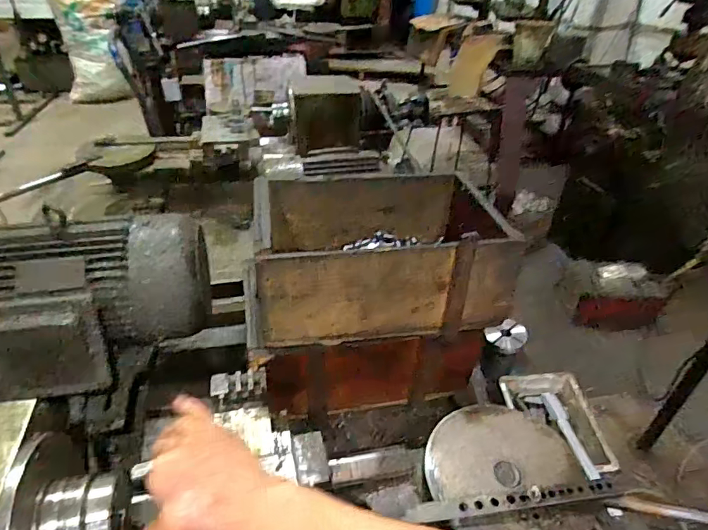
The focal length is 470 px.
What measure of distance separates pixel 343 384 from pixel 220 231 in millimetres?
645

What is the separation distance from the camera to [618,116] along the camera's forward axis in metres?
2.061

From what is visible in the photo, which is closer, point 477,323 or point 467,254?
point 467,254

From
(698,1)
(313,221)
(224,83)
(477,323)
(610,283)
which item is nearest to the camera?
(477,323)

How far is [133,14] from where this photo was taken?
244.2cm

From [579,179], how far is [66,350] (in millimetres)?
2382

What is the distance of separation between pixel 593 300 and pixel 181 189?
1.962 metres

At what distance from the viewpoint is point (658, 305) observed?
1.959m

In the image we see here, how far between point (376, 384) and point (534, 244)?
2.191m

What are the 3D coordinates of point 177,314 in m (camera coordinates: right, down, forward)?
(-0.247, 0.069, 0.659)

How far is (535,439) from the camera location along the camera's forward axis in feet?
1.929

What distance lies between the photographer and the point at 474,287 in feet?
2.093

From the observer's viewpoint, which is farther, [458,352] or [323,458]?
[458,352]

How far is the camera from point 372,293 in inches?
24.52

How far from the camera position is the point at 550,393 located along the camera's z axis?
2.583 feet

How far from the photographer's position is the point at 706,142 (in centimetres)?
163.7

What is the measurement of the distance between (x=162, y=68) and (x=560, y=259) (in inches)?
94.82

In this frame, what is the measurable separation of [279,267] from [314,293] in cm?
5.9

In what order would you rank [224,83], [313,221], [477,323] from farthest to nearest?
[224,83]
[313,221]
[477,323]

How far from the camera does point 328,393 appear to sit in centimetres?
73.0

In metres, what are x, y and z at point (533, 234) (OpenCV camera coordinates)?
(1.012, -0.173, 2.650)

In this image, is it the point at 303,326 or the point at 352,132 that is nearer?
the point at 303,326

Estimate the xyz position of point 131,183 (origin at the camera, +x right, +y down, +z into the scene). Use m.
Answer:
(-0.626, -0.231, 1.322)
